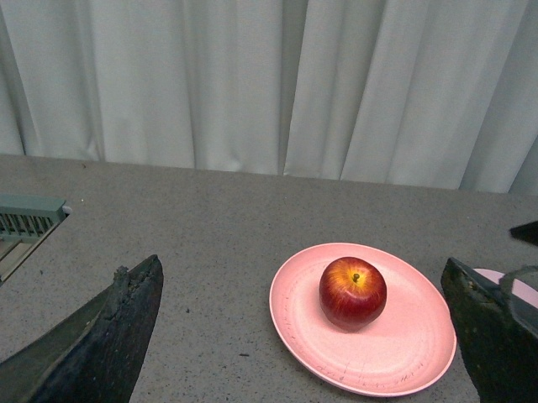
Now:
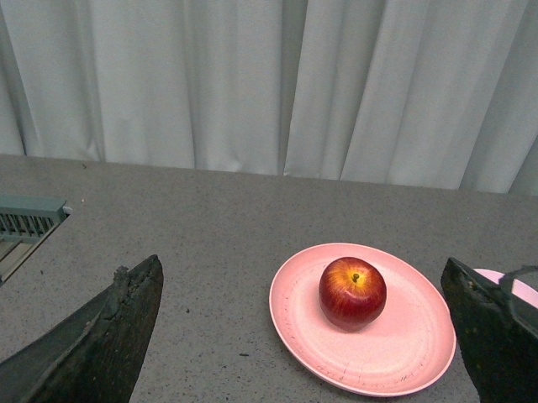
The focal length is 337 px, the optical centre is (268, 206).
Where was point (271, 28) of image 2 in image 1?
[272, 28]
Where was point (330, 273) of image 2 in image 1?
[331, 273]
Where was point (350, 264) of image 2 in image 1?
[351, 264]
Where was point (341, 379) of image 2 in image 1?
[342, 380]
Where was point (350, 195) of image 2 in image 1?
[350, 194]
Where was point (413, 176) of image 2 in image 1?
[413, 176]
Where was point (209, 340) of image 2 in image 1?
[209, 340]
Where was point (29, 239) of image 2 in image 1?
[28, 239]
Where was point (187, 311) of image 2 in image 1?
[187, 311]
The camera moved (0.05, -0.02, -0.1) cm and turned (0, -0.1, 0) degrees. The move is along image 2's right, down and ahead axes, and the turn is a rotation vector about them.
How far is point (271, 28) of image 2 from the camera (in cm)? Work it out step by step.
Match in image 1: (272, 28)
Lens distortion: small
Corrected for the turn = (272, 28) rotated by (0, 0.1, 0) degrees = (273, 28)
Shift in x = 273 − 271 = 2 px, too small to triangulate
Estimated depth ≈ 59.9 cm
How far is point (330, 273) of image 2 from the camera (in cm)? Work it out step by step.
Match in image 1: (331, 273)
Lens distortion: small
Corrected for the turn = (331, 273) rotated by (0, 0.1, 0) degrees = (332, 273)
Shift in x = 332 − 330 = 2 px, too small to triangulate
Estimated depth ≈ 40.2 cm
